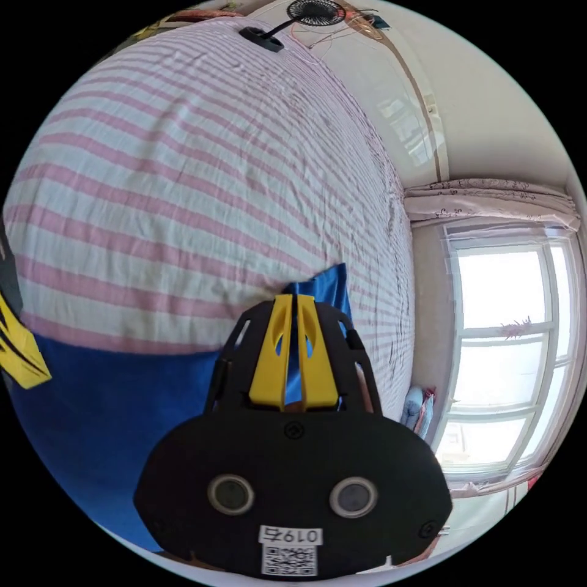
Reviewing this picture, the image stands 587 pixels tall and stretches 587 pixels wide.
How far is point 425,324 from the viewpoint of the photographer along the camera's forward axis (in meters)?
1.696

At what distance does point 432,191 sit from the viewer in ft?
4.700

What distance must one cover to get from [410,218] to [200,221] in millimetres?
2461

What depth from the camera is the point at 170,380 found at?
0.419ft

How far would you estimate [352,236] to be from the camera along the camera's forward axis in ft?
1.529

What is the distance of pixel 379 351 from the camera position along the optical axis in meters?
0.602

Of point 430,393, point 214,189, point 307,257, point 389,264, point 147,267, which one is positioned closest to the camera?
point 147,267

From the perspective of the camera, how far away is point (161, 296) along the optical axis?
0.447 feet

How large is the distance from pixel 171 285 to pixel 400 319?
3.576 feet

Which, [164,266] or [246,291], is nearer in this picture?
[164,266]

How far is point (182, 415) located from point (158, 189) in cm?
24.0

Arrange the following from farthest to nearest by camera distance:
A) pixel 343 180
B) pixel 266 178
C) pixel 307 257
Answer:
pixel 343 180
pixel 307 257
pixel 266 178

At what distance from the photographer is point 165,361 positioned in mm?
127

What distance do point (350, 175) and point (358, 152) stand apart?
0.318m

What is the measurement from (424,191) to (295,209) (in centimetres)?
228.8

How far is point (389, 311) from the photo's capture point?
72.5 centimetres

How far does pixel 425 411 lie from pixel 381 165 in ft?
6.979

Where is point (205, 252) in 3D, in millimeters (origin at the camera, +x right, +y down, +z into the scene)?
(-101, -51, 172)

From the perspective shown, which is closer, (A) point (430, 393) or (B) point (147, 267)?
(B) point (147, 267)

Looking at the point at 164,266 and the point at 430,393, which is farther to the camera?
the point at 430,393

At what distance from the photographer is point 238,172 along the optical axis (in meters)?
0.200

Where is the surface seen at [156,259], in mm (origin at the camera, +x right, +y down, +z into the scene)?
(-137, -37, 132)

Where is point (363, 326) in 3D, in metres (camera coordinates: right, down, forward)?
(0.211, 0.091, 0.506)
